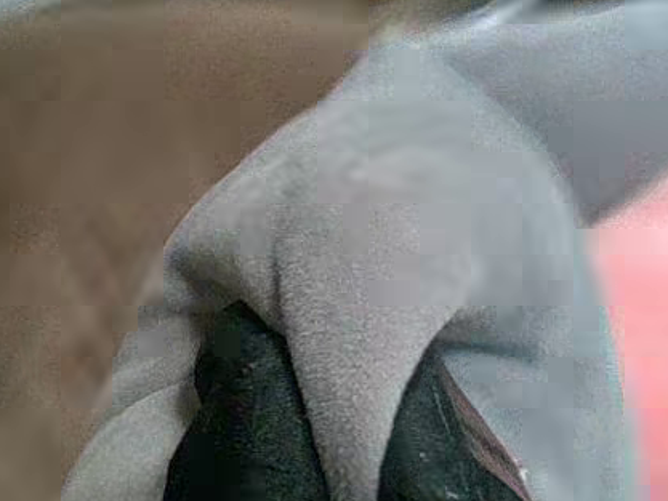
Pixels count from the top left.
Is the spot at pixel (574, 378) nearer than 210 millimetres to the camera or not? yes
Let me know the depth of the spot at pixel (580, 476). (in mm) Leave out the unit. 104
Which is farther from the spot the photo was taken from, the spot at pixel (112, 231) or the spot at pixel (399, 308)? spot at pixel (112, 231)
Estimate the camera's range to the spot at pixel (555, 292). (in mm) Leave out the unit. 110
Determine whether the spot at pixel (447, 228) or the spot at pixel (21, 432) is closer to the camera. spot at pixel (447, 228)
